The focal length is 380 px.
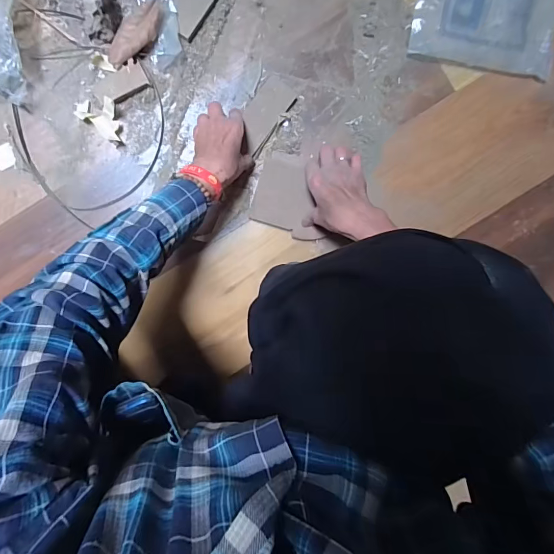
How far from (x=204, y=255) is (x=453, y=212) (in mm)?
403

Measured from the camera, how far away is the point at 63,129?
0.56m

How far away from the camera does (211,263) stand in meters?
0.61

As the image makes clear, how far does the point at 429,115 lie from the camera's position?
1.953ft

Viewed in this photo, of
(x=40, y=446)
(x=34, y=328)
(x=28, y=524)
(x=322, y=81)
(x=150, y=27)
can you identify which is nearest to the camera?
(x=28, y=524)

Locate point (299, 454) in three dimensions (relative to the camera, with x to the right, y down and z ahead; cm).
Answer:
(1.2, 10.5, 24.3)

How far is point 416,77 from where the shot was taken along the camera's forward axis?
589mm

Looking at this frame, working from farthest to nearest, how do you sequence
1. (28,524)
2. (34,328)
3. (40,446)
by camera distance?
(34,328) > (40,446) > (28,524)

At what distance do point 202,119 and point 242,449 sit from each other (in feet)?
1.40

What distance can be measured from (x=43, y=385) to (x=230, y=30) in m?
0.55

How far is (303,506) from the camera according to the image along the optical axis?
206 millimetres

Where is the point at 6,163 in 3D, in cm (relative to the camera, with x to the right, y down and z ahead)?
(-42.2, -17.7, 55.4)

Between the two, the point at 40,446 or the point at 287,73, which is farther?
the point at 287,73

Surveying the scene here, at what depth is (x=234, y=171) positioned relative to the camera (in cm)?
48.0

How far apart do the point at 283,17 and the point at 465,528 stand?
0.64m

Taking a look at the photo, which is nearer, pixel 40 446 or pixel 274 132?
pixel 40 446

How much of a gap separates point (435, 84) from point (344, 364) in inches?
21.51

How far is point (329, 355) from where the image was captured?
9.59 inches

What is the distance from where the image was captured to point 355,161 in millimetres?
525

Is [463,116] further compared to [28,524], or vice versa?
[463,116]

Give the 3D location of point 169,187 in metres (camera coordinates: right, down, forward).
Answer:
(-0.125, -0.104, 0.424)

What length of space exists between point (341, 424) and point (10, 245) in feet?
1.91

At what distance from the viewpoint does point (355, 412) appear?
0.24 m
